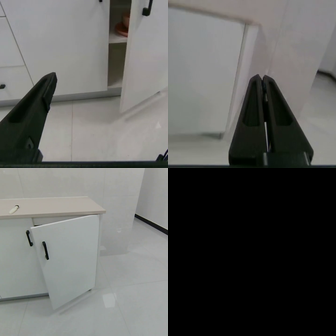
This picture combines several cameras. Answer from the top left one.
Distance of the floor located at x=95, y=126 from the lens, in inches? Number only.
31.1

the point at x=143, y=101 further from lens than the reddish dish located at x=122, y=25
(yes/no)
yes

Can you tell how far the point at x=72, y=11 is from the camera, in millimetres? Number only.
585

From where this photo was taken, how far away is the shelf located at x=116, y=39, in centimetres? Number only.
67.6

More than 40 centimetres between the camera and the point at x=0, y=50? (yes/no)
yes

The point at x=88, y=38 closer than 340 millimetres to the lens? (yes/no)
no

